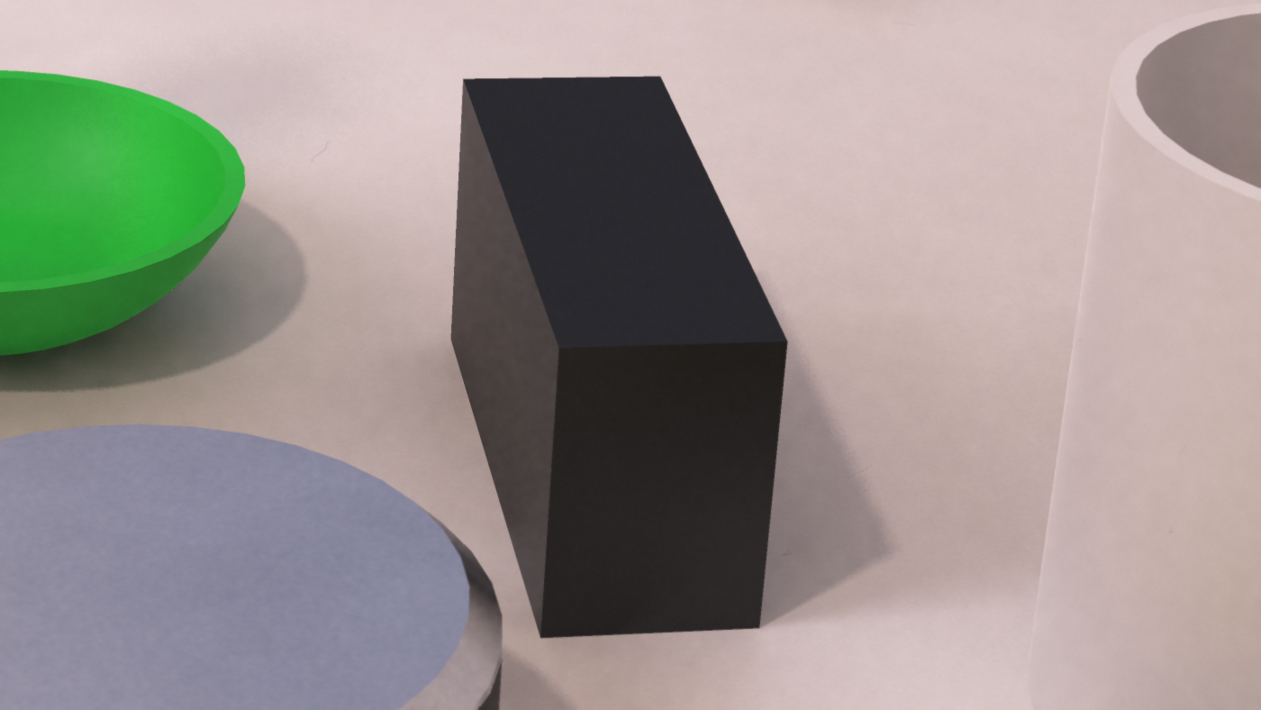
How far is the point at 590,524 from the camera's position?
45.2 cm

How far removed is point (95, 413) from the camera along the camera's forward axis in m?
0.504

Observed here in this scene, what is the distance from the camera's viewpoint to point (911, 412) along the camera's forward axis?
20.52 inches

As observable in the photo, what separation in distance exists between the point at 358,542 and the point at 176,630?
1.12 inches

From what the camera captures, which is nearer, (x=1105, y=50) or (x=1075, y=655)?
(x=1075, y=655)

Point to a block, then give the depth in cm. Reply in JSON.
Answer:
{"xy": [614, 358], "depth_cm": 44.1}

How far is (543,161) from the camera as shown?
48.8 cm

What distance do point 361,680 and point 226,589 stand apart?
24 mm

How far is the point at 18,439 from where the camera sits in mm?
426

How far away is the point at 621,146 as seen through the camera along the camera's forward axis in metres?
0.494

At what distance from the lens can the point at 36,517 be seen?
1.344ft

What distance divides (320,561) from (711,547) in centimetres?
7.0

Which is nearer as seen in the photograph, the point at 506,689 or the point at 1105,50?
the point at 506,689

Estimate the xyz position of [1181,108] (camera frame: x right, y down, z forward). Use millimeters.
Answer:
(70, -31, 442)

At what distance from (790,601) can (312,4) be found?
0.218 meters

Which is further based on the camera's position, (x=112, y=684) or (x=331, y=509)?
(x=331, y=509)

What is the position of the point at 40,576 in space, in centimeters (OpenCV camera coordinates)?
(-6.8, 2.5, 39.8)

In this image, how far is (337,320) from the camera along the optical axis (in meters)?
0.535
